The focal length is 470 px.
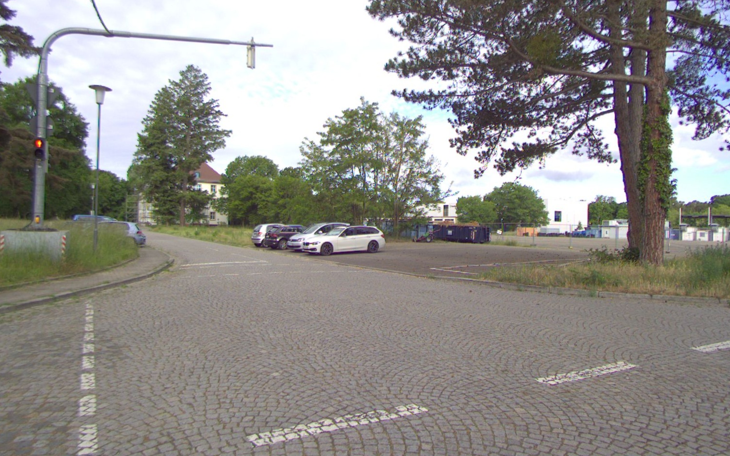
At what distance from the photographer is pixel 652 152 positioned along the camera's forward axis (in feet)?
49.6

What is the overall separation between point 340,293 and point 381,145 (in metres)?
27.4

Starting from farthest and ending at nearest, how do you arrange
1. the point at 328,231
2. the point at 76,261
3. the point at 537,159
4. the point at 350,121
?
1. the point at 350,121
2. the point at 328,231
3. the point at 537,159
4. the point at 76,261

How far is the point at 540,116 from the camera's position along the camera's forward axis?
23.4 meters

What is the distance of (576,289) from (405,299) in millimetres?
4853

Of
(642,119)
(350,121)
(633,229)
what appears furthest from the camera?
(350,121)

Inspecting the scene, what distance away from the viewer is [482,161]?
70.4 feet

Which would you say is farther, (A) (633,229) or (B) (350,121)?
(B) (350,121)

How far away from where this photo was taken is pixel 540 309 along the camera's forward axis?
8625 millimetres

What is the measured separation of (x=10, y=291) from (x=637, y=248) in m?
17.2

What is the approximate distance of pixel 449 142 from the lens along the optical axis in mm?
21157

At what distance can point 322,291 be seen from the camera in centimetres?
1024

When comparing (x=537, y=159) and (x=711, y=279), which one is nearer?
(x=711, y=279)

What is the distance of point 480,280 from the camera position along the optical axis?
43.4 feet

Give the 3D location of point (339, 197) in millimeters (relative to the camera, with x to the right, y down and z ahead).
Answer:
(-1832, -2039, 33519)

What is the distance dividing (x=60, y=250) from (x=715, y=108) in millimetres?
24146

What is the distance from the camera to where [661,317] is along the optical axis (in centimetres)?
816

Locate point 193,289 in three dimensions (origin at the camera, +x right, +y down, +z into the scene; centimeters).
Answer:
(-370, 127, 1017)

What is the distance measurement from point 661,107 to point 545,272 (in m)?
6.79

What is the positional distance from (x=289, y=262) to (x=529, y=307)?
978 centimetres

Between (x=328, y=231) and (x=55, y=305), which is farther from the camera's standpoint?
(x=328, y=231)

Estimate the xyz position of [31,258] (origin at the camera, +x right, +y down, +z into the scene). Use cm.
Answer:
(-811, 70, 1133)

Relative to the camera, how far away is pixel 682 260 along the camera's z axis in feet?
50.5
